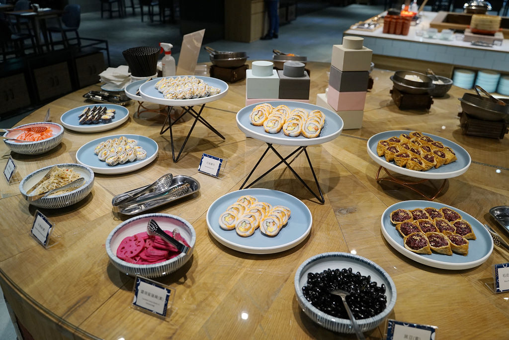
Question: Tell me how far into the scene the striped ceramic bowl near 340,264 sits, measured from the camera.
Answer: 1.29 metres.

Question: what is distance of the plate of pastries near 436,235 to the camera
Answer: 1.39 metres.

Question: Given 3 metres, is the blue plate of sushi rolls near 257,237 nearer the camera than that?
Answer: Yes.

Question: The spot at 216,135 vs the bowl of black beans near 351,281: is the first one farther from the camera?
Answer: Yes.

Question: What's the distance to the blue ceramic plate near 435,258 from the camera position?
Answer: 1.35 metres.

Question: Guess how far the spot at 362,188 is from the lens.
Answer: 1.72 metres.

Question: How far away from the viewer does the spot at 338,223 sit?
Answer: 1.53 metres.

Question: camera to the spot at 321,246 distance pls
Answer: 1.43 metres.

